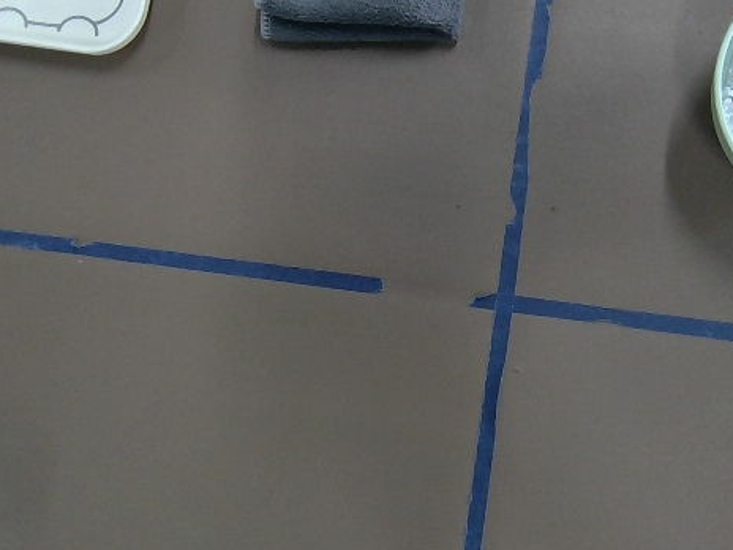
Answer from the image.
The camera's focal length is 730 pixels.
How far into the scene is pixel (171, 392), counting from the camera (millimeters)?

451 millimeters from the camera.

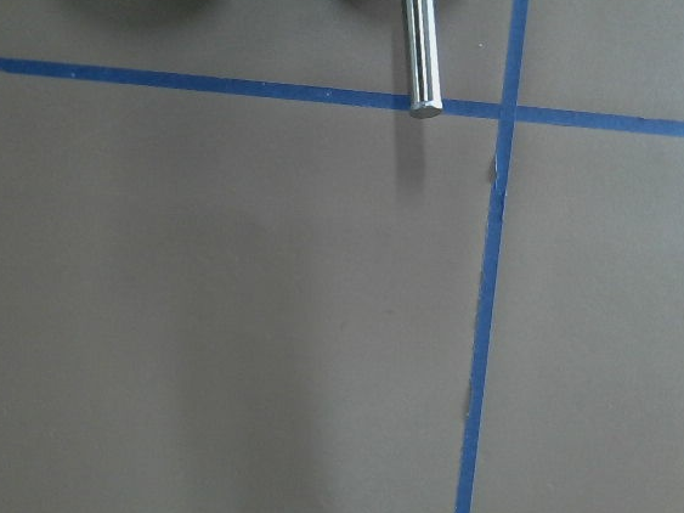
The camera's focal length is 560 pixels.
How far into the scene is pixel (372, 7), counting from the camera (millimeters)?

369 millimeters from the camera.

